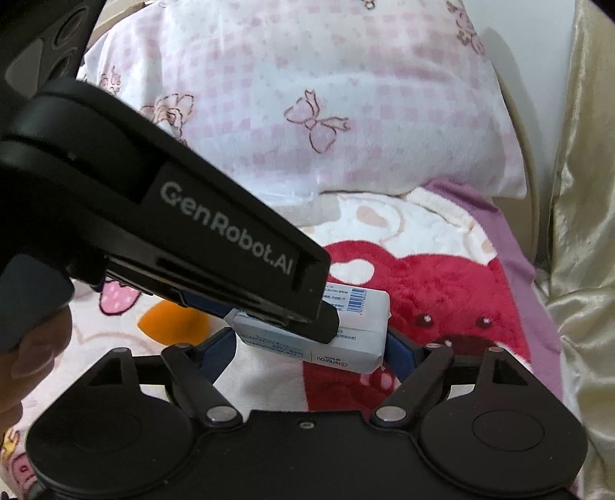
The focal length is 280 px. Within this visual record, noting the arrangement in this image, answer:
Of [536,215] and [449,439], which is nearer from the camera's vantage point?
[449,439]

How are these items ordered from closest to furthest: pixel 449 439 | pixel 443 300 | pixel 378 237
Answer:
pixel 449 439 → pixel 443 300 → pixel 378 237

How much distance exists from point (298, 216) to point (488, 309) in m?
0.197

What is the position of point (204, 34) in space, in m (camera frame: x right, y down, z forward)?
(-0.138, -0.322, 0.279)

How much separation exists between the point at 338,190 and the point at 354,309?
0.730ft

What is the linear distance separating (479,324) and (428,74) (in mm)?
272

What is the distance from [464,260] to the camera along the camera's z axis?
9.17 inches

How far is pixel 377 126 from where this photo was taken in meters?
0.277

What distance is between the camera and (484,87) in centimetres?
25.0

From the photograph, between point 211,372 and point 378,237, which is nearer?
point 211,372

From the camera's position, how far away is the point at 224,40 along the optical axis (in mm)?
279

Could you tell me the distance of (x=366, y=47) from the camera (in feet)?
0.837

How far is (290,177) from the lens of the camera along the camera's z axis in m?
0.320

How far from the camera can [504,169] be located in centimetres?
28.2

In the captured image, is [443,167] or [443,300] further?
[443,167]

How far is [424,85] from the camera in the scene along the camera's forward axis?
0.839 feet

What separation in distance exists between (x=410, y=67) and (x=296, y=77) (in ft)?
0.437

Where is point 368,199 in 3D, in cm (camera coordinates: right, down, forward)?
(7.3, -7.9, 31.8)

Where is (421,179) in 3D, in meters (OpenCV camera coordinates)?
(0.134, -0.102, 0.300)

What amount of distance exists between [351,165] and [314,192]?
0.055 metres

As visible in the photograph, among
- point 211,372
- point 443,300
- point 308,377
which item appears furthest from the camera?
point 443,300

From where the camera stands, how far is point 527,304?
192mm

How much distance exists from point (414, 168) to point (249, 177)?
19.1 centimetres
